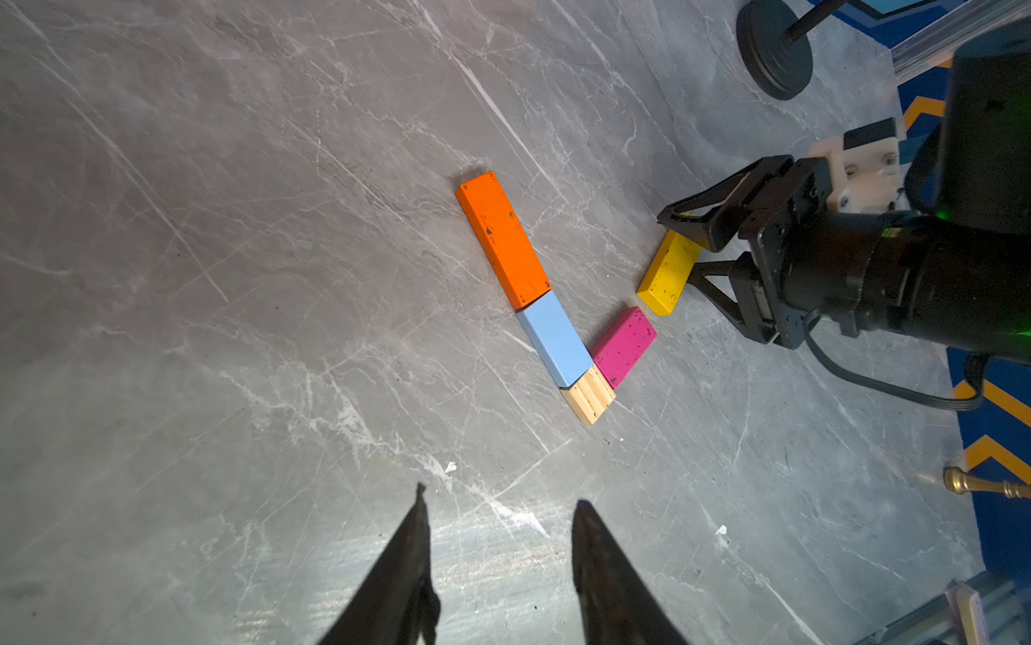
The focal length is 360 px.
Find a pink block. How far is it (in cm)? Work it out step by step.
Location: (617, 352)
Opposite edges: (606, 331), (639, 359)
Apparent size = sqrt((639 - 606)^2 + (359 - 331)^2) = 43 px
True size: about 3.3 cm
Distance = focal length * true size / apparent size = 360 * 3.3 / 43 = 27.6 cm
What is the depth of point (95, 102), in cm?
18.7
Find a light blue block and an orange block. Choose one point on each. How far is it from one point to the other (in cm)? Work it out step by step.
Light blue block: pixel (545, 323), depth: about 25.3 cm
Orange block: pixel (481, 193), depth: about 24.8 cm
Difference across the image: about 9.5 cm
Depth difference = 25.3 - 24.8 = 0.5 cm
Total distance = sqrt(difference across the image^2 + depth difference^2) = sqrt(9.5^2 + 0.5^2) = 9.5 cm
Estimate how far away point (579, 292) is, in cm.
28.5
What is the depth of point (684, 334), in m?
0.32
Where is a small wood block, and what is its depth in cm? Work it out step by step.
Location: (588, 397)
Opposite edges: (573, 409), (608, 383)
Apparent size = sqrt((608 - 573)^2 + (409 - 383)^2) = 44 px
True size: about 3.2 cm
Distance = focal length * true size / apparent size = 360 * 3.2 / 44 = 26.2 cm
